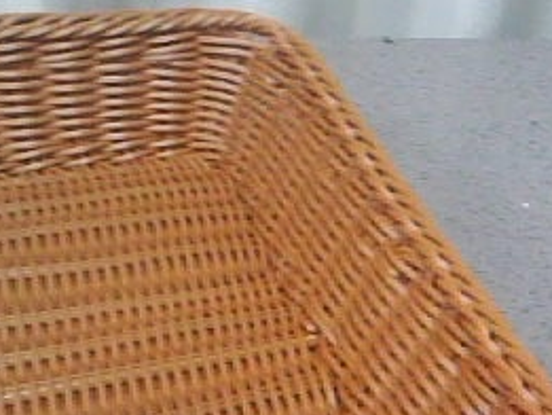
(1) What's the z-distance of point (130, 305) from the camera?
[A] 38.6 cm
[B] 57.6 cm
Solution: A
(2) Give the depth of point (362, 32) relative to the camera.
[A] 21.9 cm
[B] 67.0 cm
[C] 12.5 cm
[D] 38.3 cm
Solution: B
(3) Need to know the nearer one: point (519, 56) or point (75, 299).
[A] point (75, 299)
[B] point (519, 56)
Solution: A
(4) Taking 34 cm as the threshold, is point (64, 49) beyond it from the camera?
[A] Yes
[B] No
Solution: A
